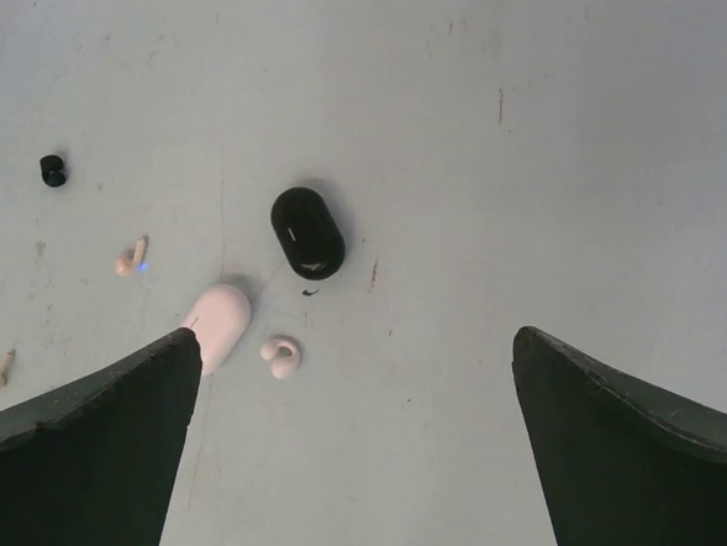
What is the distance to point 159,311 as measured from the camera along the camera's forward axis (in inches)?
15.41

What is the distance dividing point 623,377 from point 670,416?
0.067 feet

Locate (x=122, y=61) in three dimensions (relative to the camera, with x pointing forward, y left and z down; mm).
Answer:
(442, 203, -178)

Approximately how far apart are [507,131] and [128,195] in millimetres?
290

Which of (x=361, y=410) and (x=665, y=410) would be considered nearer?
(x=665, y=410)

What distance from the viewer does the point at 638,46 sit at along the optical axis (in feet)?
1.120

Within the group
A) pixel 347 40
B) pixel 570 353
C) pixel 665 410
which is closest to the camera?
pixel 665 410

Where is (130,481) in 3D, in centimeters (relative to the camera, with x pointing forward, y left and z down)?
(10.4, 4.6, 4.1)

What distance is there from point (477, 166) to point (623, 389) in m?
0.274

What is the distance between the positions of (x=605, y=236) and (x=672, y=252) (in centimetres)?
3.8

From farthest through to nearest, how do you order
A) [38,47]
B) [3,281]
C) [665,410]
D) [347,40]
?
[38,47] → [3,281] → [347,40] → [665,410]

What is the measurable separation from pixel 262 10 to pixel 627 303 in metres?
0.341

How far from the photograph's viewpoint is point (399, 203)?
1.186 ft

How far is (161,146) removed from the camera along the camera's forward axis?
0.417 meters

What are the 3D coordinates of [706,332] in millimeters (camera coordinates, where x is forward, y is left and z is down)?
(304, -196, 34)

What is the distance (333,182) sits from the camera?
376mm

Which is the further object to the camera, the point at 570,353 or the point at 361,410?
the point at 361,410

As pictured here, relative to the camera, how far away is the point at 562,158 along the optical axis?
341 millimetres

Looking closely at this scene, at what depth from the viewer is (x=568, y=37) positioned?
35.3cm

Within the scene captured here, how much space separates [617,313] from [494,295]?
0.237ft

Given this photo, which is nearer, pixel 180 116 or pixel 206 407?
pixel 206 407

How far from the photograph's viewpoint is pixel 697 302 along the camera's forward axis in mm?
308

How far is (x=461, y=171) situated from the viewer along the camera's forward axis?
355mm
